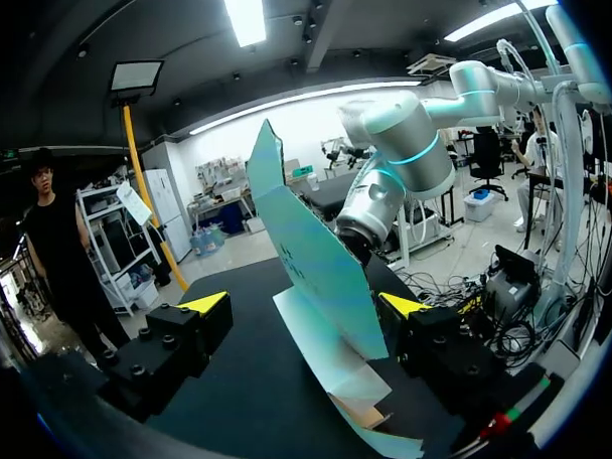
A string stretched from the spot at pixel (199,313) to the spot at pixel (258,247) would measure 327 cm.
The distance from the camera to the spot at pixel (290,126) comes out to 448 cm.
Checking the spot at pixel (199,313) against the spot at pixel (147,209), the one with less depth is the spot at pixel (199,313).
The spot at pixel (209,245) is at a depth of 358 cm.
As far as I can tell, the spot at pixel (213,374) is 32 cm from the camera.
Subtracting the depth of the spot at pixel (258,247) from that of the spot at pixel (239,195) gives 105 cm.
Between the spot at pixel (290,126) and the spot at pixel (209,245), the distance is 314 cm.
